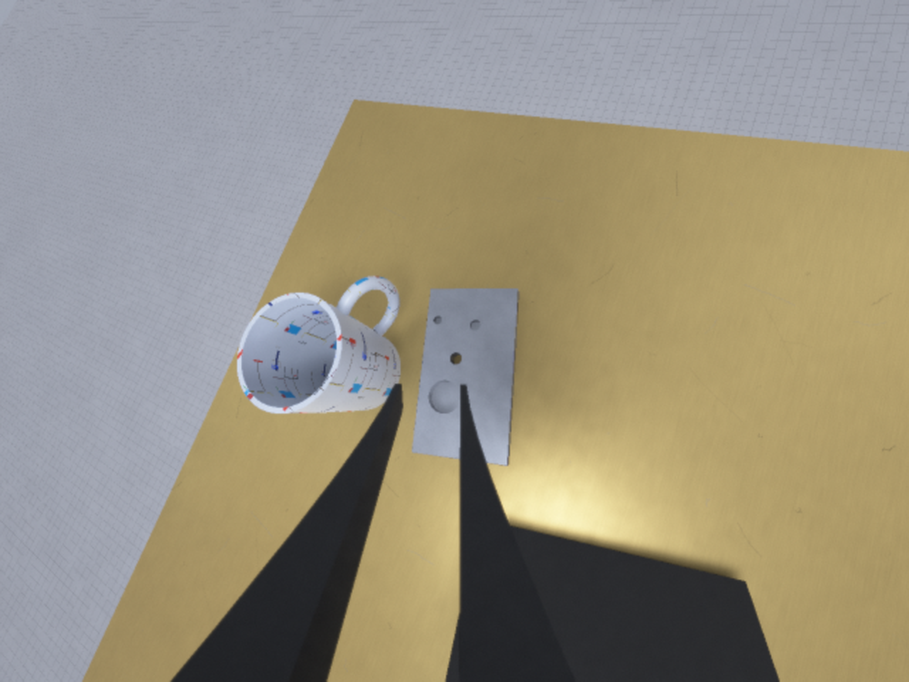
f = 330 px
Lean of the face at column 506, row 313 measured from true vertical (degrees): 90
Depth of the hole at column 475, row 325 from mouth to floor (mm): 5
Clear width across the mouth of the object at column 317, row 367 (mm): 73
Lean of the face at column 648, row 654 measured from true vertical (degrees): 51
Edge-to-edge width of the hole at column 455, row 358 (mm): 10
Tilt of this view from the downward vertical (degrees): 19
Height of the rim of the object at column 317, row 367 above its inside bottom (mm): 95
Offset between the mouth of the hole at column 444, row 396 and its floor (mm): 9
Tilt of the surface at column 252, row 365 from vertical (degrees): 1
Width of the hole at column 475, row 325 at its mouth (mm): 9
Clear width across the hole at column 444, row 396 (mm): 27
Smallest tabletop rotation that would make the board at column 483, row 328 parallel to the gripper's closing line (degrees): 85
